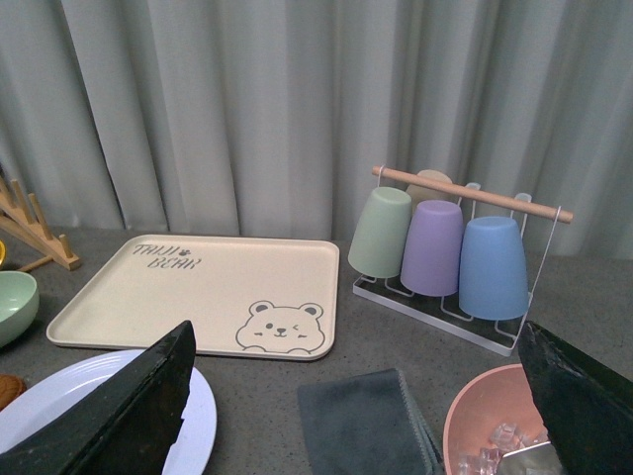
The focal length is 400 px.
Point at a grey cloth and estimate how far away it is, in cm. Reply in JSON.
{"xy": [366, 427], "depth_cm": 39.2}
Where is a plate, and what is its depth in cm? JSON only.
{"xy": [51, 396], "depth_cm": 40.7}
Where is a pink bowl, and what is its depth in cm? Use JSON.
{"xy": [471, 427], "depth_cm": 33.9}
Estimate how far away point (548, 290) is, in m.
0.613
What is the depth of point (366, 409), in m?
0.410
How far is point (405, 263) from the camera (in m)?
0.516
